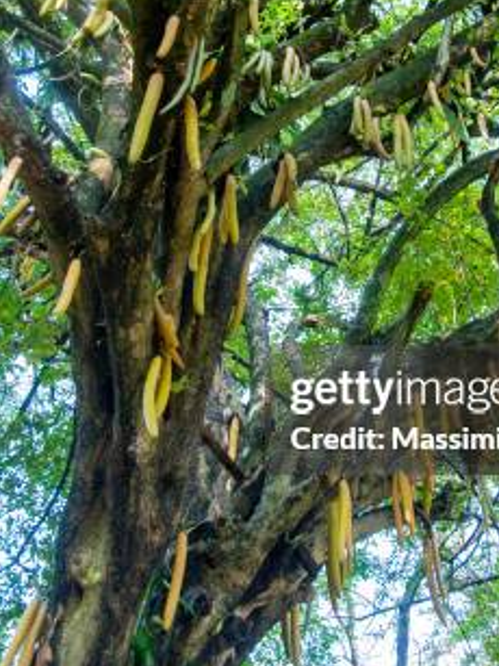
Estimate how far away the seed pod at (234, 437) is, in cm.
323.4
